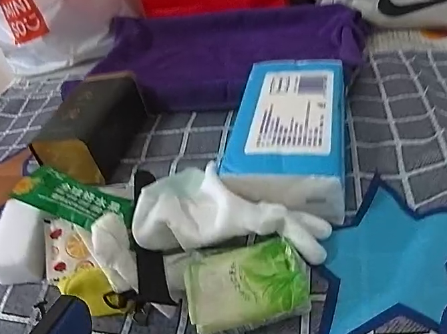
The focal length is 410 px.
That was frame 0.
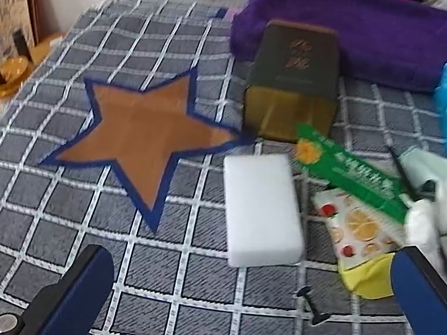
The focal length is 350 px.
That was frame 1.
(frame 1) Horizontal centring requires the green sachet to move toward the left.
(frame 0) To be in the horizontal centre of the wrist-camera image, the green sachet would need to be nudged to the right.
